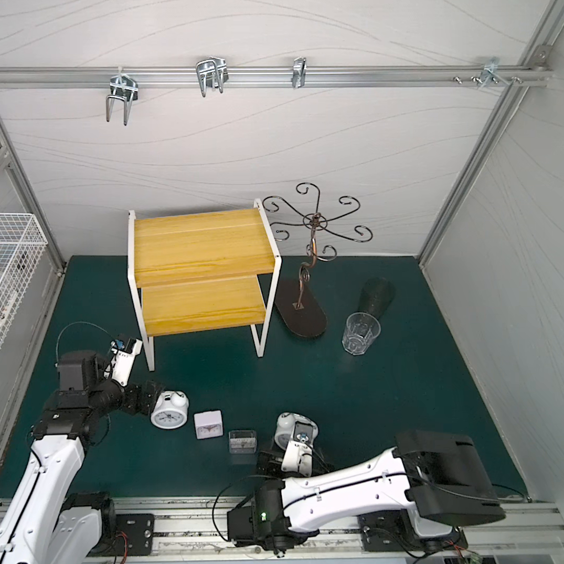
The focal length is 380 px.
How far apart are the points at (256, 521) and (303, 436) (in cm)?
15.6
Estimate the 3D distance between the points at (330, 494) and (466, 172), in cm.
93.5
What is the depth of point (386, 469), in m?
0.455
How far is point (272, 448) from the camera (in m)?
0.712
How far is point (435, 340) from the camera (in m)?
1.059
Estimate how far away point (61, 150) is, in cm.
97.5
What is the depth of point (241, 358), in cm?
101.0
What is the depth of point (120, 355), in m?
0.721
